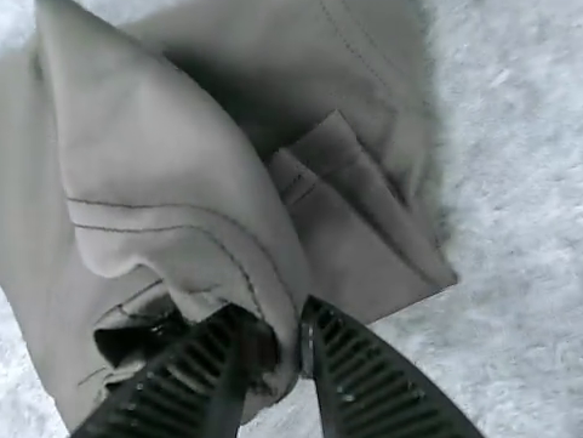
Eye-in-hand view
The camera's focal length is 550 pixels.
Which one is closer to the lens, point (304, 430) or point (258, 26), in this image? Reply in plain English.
Between point (304, 430) and point (258, 26), the one that comes first in depth is point (258, 26).
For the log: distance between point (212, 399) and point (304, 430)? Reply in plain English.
From point (212, 399) to point (304, 430) it is 0.168 meters.
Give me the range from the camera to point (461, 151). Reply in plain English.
The depth at point (461, 151) is 0.226 meters.
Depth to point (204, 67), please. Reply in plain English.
The range from the camera to point (204, 67) is 0.201 meters.
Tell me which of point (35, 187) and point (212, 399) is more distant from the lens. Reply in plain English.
Measured from the camera, the farther of point (35, 187) and point (212, 399) is point (35, 187).
